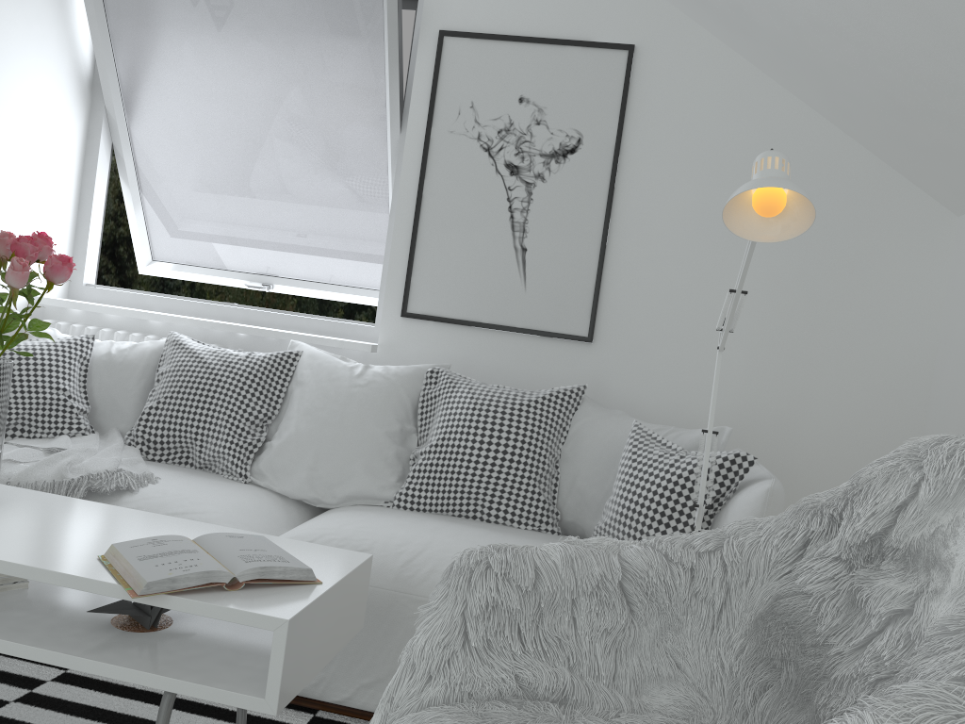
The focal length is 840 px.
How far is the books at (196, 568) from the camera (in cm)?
154.5
